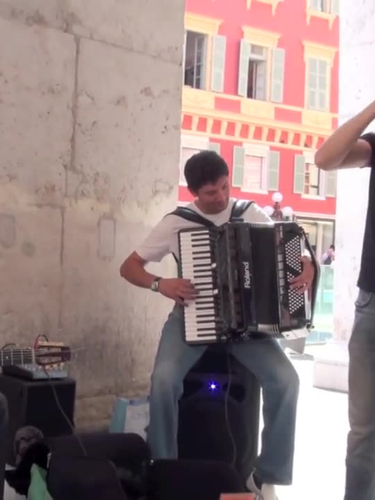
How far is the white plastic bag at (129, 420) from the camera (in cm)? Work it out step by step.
Edges: (142, 396), (142, 437)
Real span ≈ 20.1 cm
Span in the image = 437 - 396 = 41 px
Focal length ≈ 750 px
Distance from the camera = focal length · real span / span in the image = 750 · 20.1 / 41 = 367.7 cm
